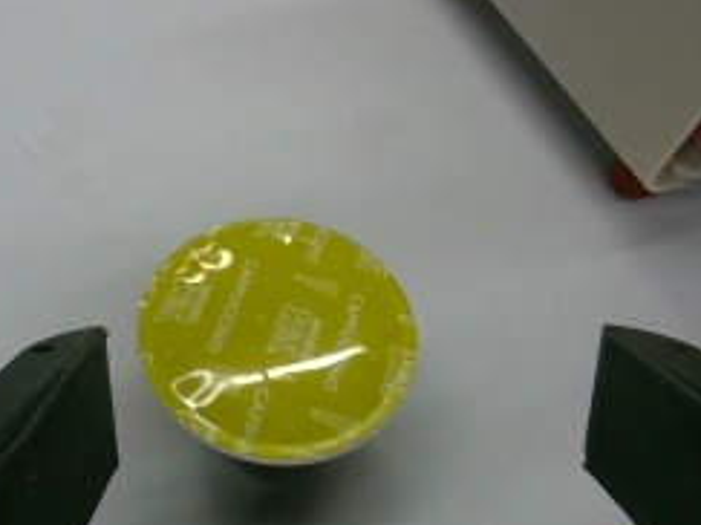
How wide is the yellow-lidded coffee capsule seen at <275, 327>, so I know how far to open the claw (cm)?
About 5.2 centimeters.
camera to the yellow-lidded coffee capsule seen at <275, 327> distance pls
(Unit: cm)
About 11.7 centimeters.
